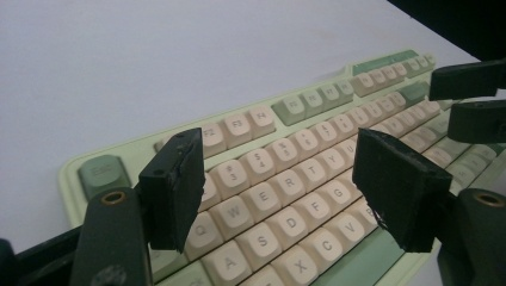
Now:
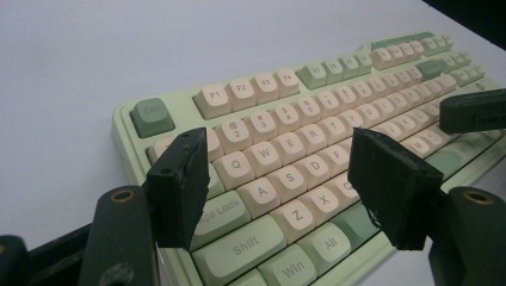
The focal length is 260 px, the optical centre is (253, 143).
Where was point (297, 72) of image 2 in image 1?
[273, 105]
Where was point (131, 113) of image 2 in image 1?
[79, 171]
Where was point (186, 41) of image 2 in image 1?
[156, 67]
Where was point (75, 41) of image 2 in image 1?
[27, 72]
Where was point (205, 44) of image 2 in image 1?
[177, 70]
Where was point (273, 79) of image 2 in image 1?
[246, 119]
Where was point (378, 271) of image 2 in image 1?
out of view
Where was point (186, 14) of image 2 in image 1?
[157, 36]
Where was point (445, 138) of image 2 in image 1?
hidden
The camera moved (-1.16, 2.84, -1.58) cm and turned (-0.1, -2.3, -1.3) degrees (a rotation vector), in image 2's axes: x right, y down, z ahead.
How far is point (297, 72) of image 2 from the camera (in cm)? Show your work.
Same point in image 1: (273, 105)
Lens distortion: small
With the camera's turn undone = (273, 105) rotated by (0.1, 2.3, 1.3) degrees = (284, 105)
Shift in y = 105 − 72 = 33 px
Pixels from centre = 105 − 143 = -38 px
Depth = (focal length × move down − pixels from centre × move ahead) / shift = (260 × 2.84 − (-38) × (-1.58)) / 33 = (738.4 − 60.04) / 33 = 678.36 / 33 = 20.6 cm
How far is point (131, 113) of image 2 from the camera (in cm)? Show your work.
Same point in image 1: (79, 171)
Lens distortion: small
With the camera's turn undone = (79, 171) rotated by (0.1, 2.3, 1.3) degrees = (93, 166)
Shift in y = 166 − 113 = 53 px
Pixels from centre = 166 − 143 = 23 px
Depth = (focal length × move down − pixels from centre × move ahead) / shift = (260 × 2.84 − 23 × (-1.58)) / 53 = (738.4 − (-36.34)) / 53 = 774.74 / 53 = 14.6 cm
